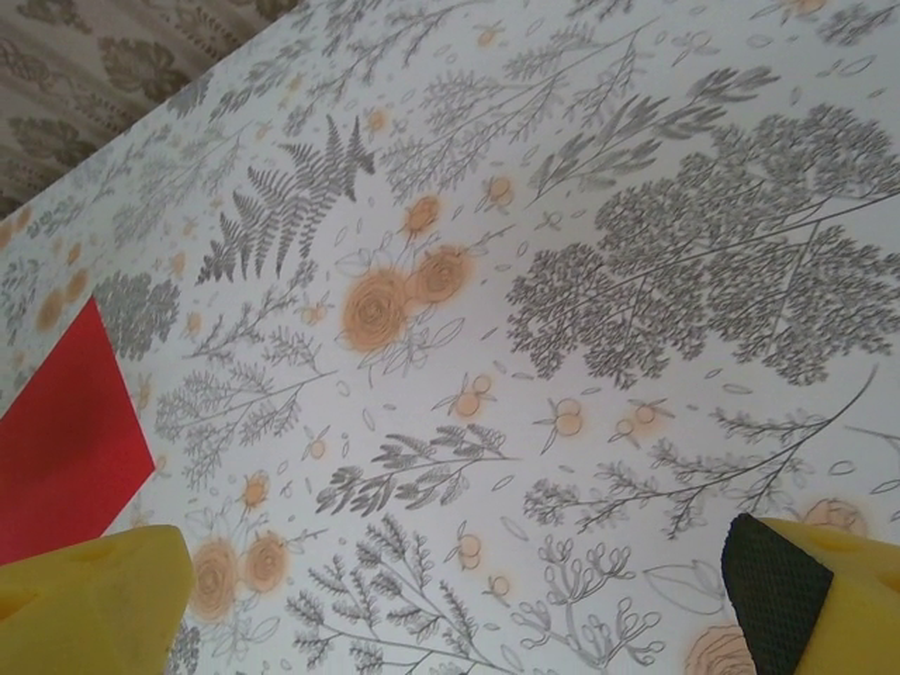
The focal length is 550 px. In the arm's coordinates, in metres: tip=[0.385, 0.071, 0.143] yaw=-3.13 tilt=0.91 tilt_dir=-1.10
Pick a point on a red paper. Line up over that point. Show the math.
Red paper: pixel (76, 460)
Going straight down, the gripper lands at: (638, 537)
Offset right in the image ≈ -0.391 m
Offset up in the image ≈ 0.059 m
Image right, in the arm's axes = (cos(yaw), sin(yaw)) = (cos(-3.13), sin(-3.13)) = (-1.000, -0.012)
Image up, in the arm's axes = (-sin(yaw), cos(yaw)) = (0.012, -1.000)
Move = offset right * image right + offset up * image up = -0.391 * (-1.000, -0.012) + 0.059 * (0.012, -1.000) = (0.392, -0.054) m
Goal = tip + move = (0.385, 0.071) + (0.392, -0.054) = (0.777, 0.017) m
Distance to move = sqrt(0.392^2 + (-0.054)^2) = 0.396 m
Lined up before the move (within 0.02 m)? 0.396 >= 0.02, so no
